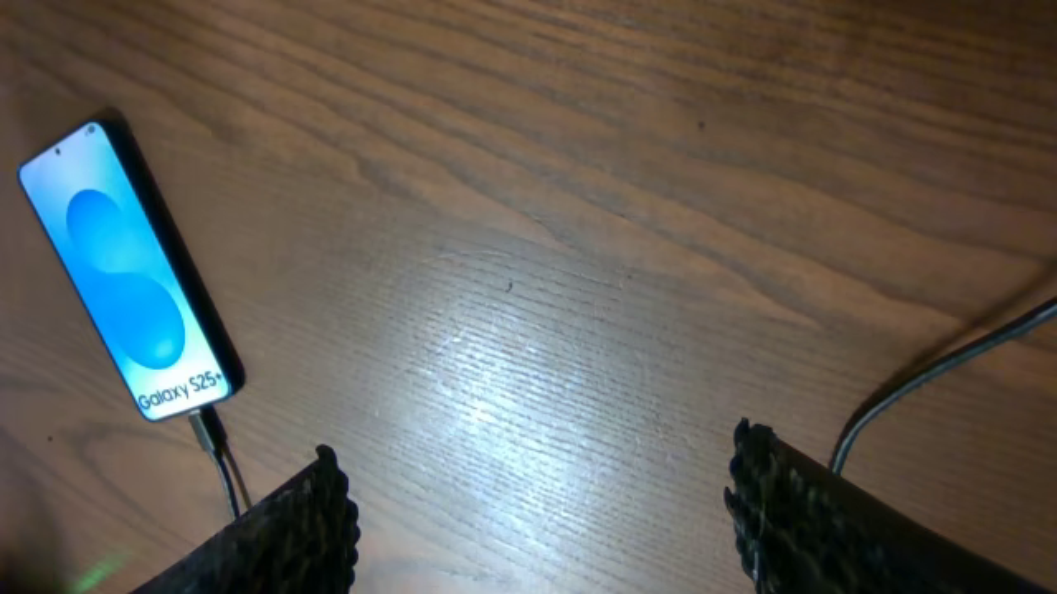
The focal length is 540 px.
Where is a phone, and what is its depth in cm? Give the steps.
Position in the image: (90, 187)
Edges: (65, 137), (200, 407)
Span in pixels = sqrt((200 - 65)^2 + (407 - 137)^2) = 302 px
True span ≈ 15.5 cm
Depth = focal length * true span / span in pixels = 540 * 15.5 / 302 = 27.7 cm
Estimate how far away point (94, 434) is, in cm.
33.3
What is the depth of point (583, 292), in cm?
23.3
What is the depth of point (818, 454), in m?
0.225
